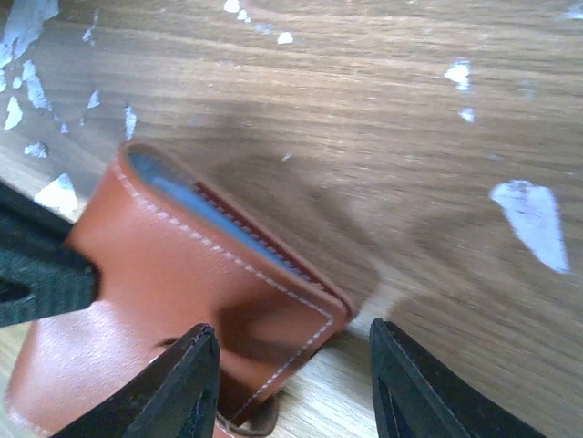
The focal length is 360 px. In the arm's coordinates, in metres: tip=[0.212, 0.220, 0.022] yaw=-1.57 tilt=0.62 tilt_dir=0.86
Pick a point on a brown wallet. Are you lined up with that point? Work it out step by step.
Brown wallet: pixel (183, 260)
Spot straight below the gripper: (294, 343)
Offset right in the image ≈ -0.024 m
Offset up in the image ≈ 0.023 m
Image right, in the arm's axes = (cos(yaw), sin(yaw)) = (cos(-1.57), sin(-1.57)) = (0.001, -1.000)
Image up, in the arm's axes = (-sin(yaw), cos(yaw)) = (1.000, 0.001)
Move = offset right · image right + offset up · image up = -0.024 · (0.001, -1.000) + 0.023 · (1.000, 0.001) = (0.023, 0.024) m
New position = tip + move = (0.212, 0.220) + (0.023, 0.024) = (0.235, 0.244) m
Distance to move = √(0.023² + 0.024²) = 0.033 m
Lined up (within 0.02 m)? 0.033 ≥ 0.02, so no
